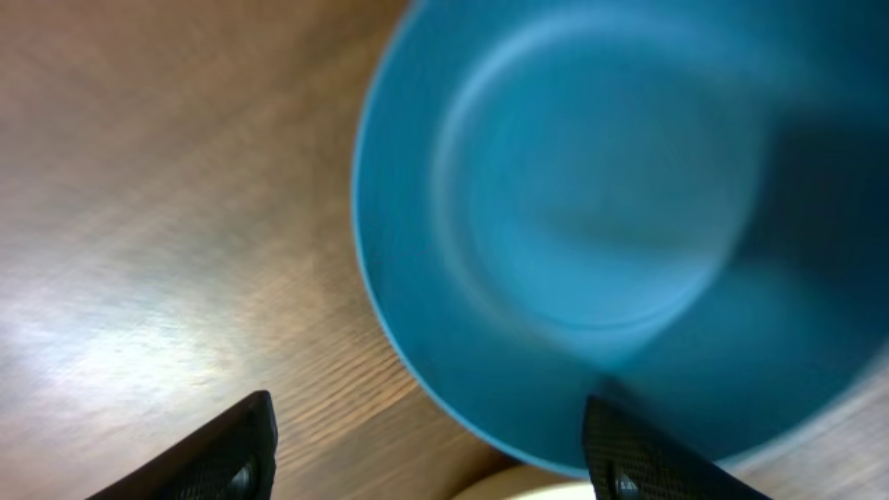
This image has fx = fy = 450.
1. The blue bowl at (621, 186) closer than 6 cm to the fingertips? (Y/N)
N
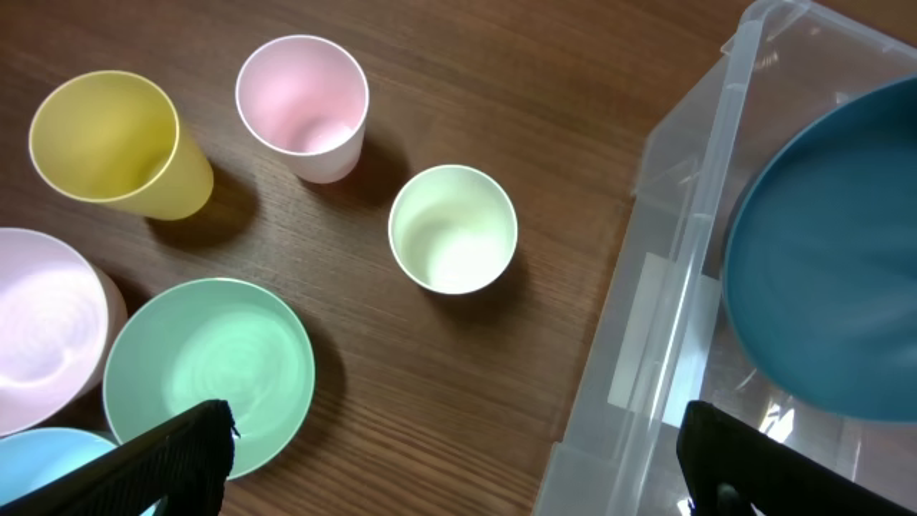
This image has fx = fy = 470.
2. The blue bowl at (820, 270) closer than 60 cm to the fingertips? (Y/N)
Y
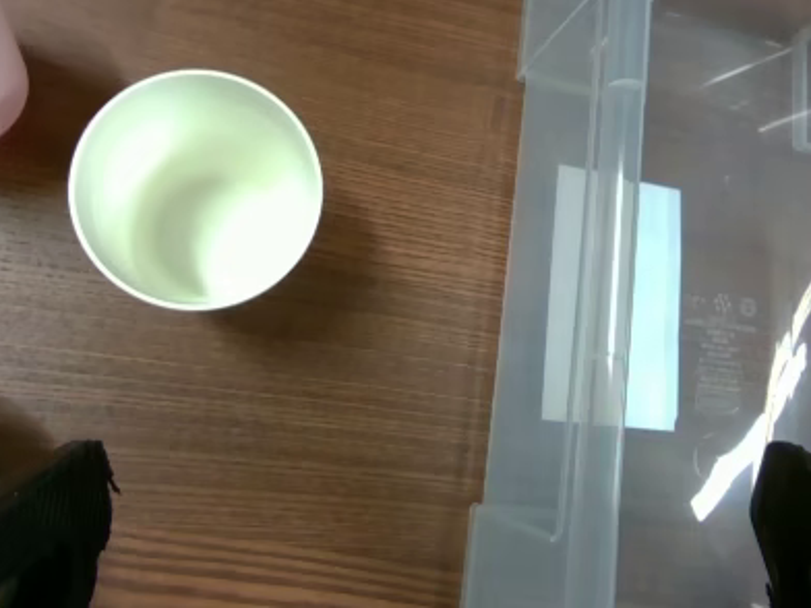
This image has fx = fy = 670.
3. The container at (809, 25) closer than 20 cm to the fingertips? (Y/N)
N
